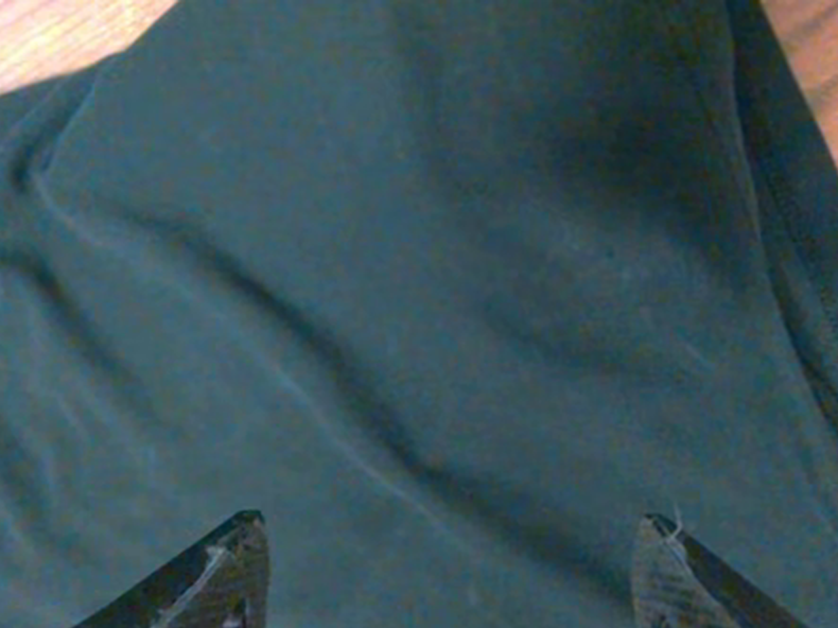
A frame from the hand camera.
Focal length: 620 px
How far is the cloth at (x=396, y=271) beyond where the jaws currently end, along the gripper axis? [metres]
Answer: 0.151 m
Which way is the cloth from the gripper, left or right?
Answer: Left
